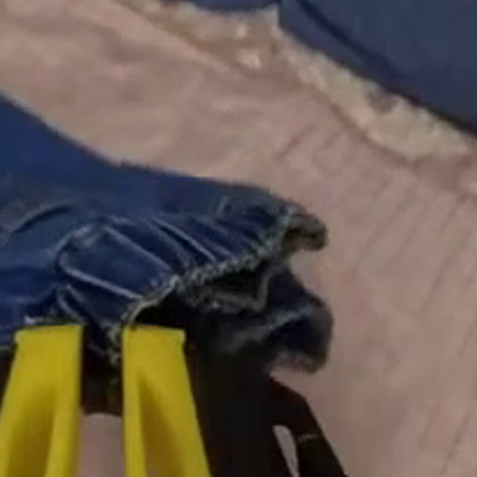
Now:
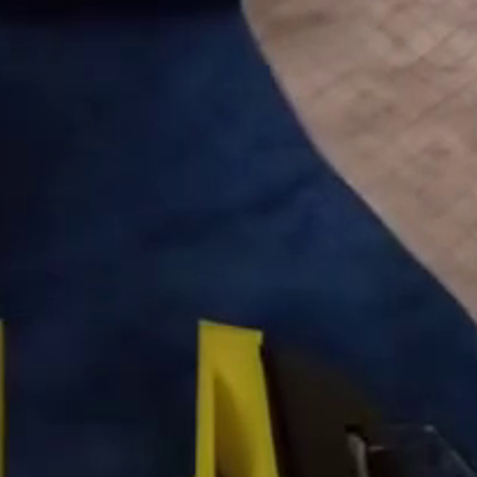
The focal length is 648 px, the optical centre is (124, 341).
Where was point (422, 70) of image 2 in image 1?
out of view
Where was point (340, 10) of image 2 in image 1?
out of view
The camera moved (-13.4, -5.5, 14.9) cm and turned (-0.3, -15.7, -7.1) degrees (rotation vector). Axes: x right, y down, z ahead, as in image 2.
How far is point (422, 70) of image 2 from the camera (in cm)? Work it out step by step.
Same point in image 1: out of view, so can't triangulate
Depth by eye ~ 39.0 cm
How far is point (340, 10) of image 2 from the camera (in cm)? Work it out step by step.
Same point in image 1: out of view, so can't triangulate
Depth by eye ~ 42.6 cm
